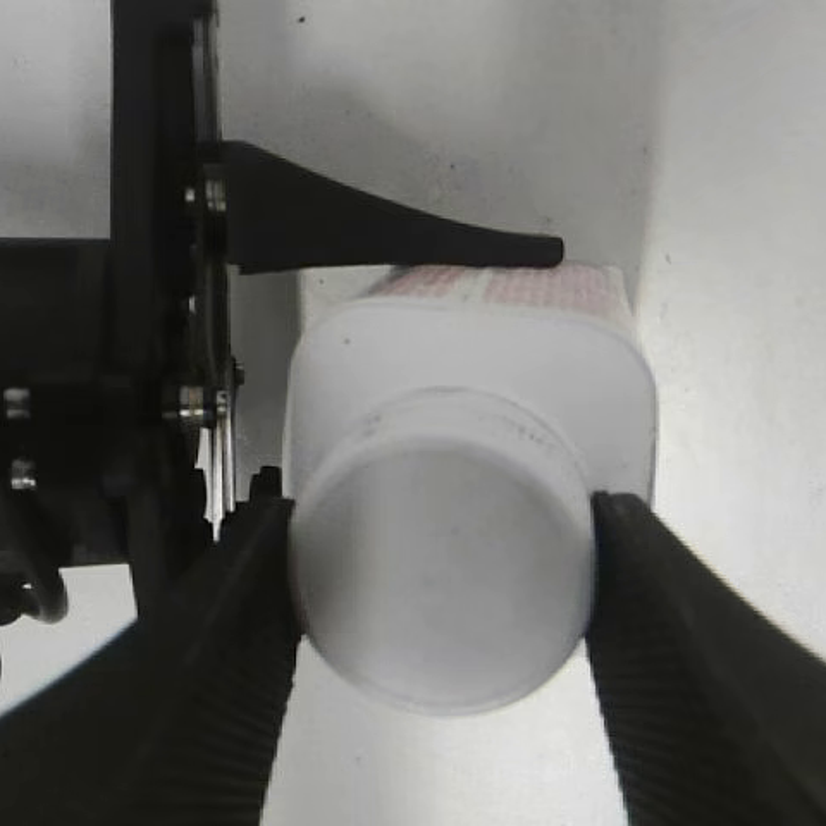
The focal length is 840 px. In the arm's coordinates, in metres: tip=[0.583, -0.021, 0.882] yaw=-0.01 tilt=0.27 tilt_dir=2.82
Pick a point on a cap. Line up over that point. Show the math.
Cap: pixel (443, 560)
Spot straight below the gripper: (447, 559)
Error right in the picture ≈ 0.004 m
Error up in the picture ≈ 0.013 m
Picture right, in the arm's axes = (cos(yaw), sin(yaw)) = (cos(-0.01), sin(-0.01)) = (1.000, -0.010)
Picture up, in the arm's axes = (-sin(yaw), cos(yaw)) = (0.010, 1.000)
Move = error right × picture right + error up × picture up = 0.004 × (1.000, -0.010) + 0.013 × (0.010, 1.000) = (0.004, 0.013) m
Goal = tip + move = (0.583, -0.021) + (0.004, 0.013) = (0.587, -0.008) m
Distance to move = √(0.004² + 0.013²) = 0.014 m
Lined up before moving (within 0.02 m)? 0.014 < 0.02, so yes
